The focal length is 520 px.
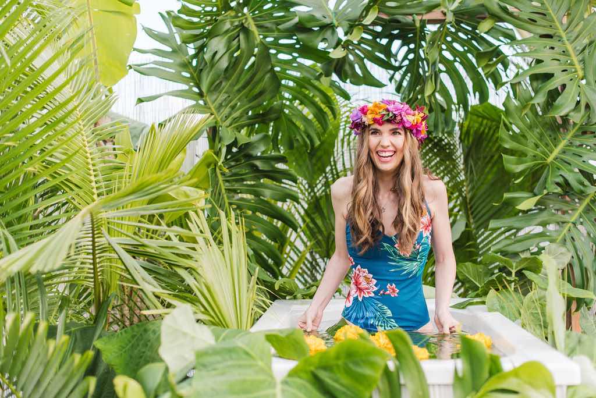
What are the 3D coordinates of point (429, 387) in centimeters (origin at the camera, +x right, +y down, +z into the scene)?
(35, 50, 136)

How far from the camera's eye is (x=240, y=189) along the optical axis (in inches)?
112

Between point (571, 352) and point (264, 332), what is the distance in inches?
41.1

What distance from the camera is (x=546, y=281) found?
7.57ft

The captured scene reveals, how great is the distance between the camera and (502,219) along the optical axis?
101 inches

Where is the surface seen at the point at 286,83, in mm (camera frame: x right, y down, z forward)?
(-79, -805, 3590)

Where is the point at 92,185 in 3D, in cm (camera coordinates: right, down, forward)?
(-79, -5, 198)

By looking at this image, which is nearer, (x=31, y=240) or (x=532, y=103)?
(x=31, y=240)

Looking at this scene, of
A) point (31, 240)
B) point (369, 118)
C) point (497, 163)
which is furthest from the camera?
point (497, 163)

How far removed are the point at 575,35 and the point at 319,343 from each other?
2.04m

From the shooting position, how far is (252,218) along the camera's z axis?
2877mm

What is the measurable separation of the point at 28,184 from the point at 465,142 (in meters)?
3.04

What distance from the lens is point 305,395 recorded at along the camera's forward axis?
47.2 inches

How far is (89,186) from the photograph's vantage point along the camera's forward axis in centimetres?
198

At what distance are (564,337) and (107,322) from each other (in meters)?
1.70

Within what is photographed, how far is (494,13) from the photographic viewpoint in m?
2.55

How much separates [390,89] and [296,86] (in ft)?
4.45

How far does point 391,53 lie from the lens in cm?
310

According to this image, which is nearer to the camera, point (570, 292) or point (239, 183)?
point (570, 292)

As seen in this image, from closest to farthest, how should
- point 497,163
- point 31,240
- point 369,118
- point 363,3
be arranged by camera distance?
point 31,240, point 369,118, point 363,3, point 497,163

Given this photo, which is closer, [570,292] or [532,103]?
[570,292]

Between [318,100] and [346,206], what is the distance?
6.35 ft

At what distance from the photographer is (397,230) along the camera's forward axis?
2.12m
